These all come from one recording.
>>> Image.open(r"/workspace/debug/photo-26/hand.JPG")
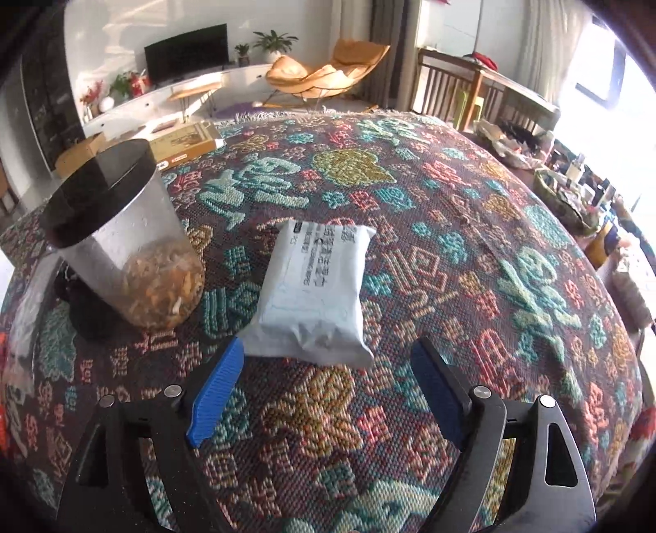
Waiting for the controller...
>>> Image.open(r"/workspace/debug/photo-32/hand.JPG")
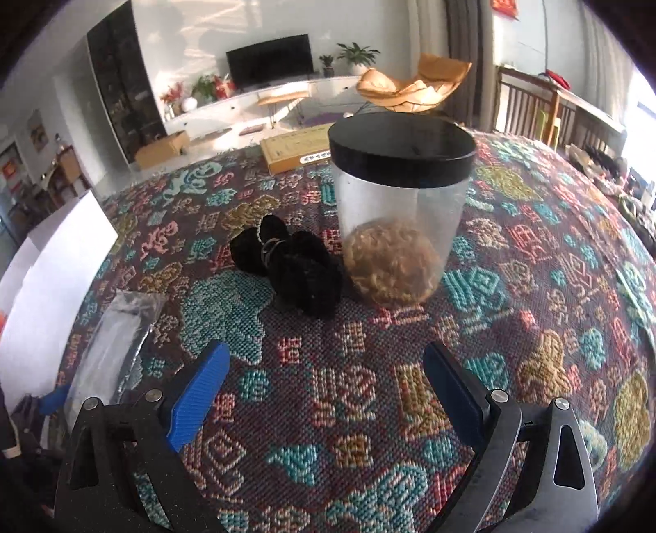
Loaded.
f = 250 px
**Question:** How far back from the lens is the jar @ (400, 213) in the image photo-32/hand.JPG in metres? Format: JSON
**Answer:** {"answer_m": 0.124}

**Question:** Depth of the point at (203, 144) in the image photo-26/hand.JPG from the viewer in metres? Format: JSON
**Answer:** {"answer_m": 0.313}

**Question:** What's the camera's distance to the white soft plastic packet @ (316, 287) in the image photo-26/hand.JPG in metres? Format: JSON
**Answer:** {"answer_m": 0.159}

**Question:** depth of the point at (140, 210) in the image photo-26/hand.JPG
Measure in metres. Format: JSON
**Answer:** {"answer_m": 0.103}

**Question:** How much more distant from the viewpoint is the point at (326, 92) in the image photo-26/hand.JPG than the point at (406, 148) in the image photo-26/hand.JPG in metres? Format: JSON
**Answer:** {"answer_m": 1.106}

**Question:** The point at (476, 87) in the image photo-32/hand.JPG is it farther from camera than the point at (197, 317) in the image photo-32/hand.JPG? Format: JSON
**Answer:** {"answer": true}

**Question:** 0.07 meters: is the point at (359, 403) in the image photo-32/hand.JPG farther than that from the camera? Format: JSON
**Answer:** {"answer": true}

